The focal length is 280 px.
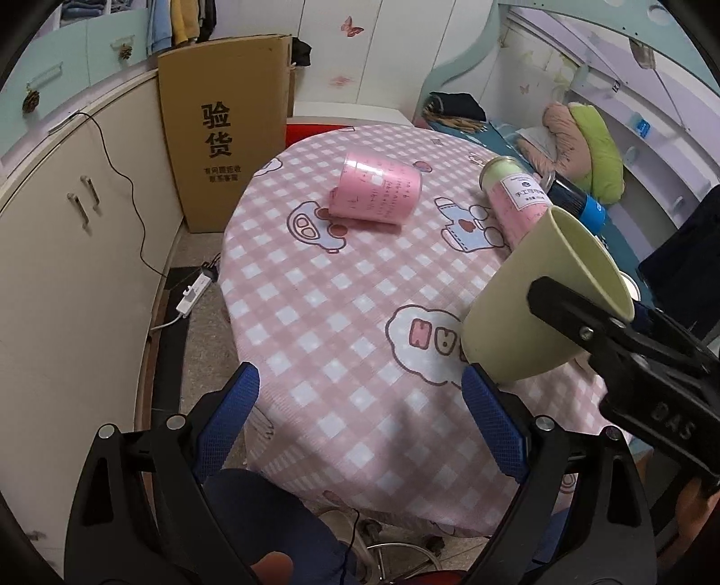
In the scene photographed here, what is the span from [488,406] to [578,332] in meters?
0.048

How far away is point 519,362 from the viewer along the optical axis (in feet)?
0.439

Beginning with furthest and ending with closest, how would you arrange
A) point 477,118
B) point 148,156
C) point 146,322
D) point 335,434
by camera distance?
point 477,118 > point 146,322 > point 148,156 > point 335,434

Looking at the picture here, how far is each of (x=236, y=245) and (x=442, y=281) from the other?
0.173 meters

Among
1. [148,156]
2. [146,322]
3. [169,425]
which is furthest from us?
[146,322]

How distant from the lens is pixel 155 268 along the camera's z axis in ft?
2.676

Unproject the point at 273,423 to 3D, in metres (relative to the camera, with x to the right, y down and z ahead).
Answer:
(-0.052, 0.081, 0.148)

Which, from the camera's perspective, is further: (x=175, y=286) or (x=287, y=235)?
(x=175, y=286)

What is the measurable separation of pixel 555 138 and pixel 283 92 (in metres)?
1.456

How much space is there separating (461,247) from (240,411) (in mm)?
234

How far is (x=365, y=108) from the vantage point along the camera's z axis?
1353 millimetres

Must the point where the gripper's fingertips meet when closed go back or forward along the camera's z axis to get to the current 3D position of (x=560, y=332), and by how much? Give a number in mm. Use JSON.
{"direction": "back", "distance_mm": 35}

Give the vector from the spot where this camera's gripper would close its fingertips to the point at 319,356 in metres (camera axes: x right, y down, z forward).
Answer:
(-0.025, 0.007, 0.037)

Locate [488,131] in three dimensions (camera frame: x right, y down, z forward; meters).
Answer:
(0.843, -1.041, 1.461)

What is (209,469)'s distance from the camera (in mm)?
62

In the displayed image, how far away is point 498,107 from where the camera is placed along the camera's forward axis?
1440mm

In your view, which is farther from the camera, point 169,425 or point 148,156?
point 148,156

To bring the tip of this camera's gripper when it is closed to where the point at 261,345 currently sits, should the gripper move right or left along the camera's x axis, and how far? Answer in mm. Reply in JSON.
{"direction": "left", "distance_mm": 62}

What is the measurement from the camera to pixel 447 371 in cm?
17.6

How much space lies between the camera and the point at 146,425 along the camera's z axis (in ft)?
2.002

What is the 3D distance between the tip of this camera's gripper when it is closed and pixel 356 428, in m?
0.047

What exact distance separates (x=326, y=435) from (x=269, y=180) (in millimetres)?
251

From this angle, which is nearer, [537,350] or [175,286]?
[537,350]

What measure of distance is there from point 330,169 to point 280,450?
0.285 metres

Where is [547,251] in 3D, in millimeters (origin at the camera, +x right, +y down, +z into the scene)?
(85, -17, 103)

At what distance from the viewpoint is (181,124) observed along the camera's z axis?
27.38 inches

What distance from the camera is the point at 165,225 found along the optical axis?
34.41 inches
